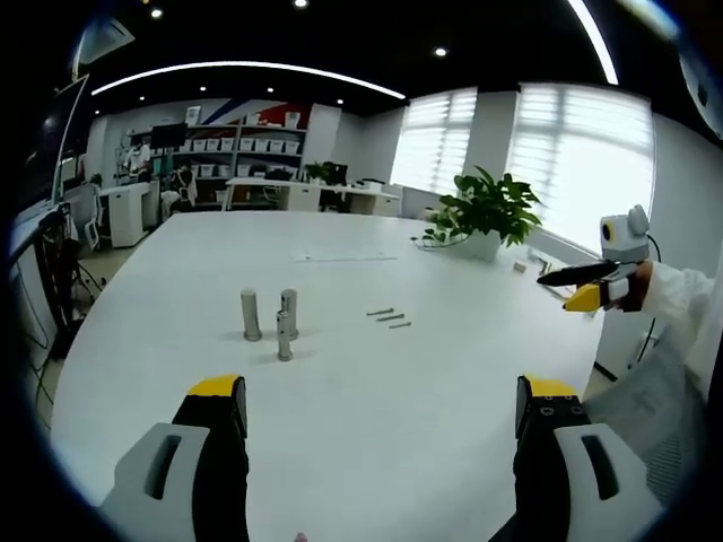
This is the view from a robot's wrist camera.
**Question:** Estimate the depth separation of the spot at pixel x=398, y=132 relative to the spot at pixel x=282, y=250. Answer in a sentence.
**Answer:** Subtracting the depth of the spot at pixel x=282, y=250 from that of the spot at pixel x=398, y=132 gives 3.41 metres.

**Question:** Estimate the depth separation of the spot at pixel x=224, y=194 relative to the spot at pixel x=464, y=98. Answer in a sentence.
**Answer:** Subtracting the depth of the spot at pixel x=464, y=98 from that of the spot at pixel x=224, y=194 gives 1.45 metres.

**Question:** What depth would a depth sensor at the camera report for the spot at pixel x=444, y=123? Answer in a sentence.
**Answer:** The spot at pixel x=444, y=123 lies at roughly 3.02 metres from the camera.

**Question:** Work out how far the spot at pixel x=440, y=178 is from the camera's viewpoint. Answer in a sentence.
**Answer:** The spot at pixel x=440, y=178 lies at roughly 3.24 metres from the camera.

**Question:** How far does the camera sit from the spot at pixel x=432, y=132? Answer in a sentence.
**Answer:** The spot at pixel x=432, y=132 is at a depth of 3.26 metres.

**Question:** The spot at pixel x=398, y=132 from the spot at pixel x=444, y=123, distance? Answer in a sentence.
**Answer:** The Euclidean distance from the spot at pixel x=398, y=132 to the spot at pixel x=444, y=123 measures 1.21 metres.

